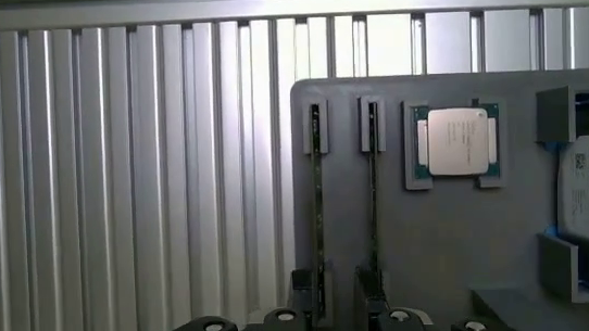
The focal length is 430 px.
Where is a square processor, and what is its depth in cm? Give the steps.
Location: (456, 129)
Endpoints: (457, 109), (459, 175)
Size in pixels = √((459 - 457)² + (175 - 109)²) = 66 px
Actual size ≈ 4.2 cm
Distance = focal length · actual size / size in pixels = 430 · 4.2 / 66 = 27.4 cm
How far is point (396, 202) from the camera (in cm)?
28.5
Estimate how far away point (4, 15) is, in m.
0.306
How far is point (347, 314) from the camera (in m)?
0.287
